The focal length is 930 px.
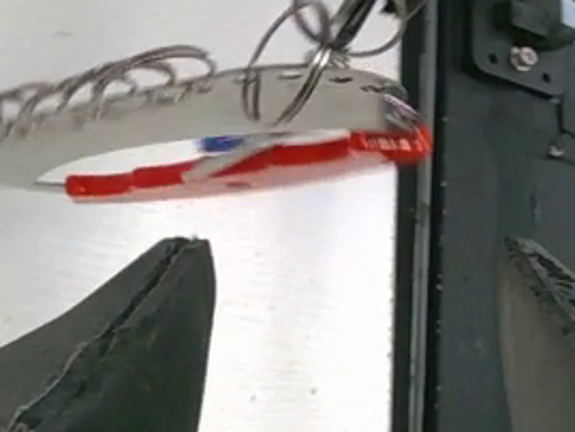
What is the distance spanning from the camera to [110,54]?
39.7cm

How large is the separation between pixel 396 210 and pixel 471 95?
8.8 centimetres

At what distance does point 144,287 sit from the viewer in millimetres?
120

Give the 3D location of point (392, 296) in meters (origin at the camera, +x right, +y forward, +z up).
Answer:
(0.051, 0.444, -0.038)

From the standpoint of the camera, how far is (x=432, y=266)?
461 millimetres

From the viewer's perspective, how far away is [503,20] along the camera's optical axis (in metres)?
0.510

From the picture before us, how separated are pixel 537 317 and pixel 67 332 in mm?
55

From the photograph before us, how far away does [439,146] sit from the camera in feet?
1.577

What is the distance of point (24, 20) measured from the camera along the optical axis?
0.382m

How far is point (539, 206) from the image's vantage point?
1.652 ft

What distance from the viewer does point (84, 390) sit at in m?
0.088

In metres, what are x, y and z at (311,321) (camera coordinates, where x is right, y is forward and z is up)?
(0.011, 0.420, -0.046)

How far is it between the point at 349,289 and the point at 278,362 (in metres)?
0.050

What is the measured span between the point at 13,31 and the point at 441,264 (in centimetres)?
22.7

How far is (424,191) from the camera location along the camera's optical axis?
471 millimetres

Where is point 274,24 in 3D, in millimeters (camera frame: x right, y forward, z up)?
(-5, 442, 92)
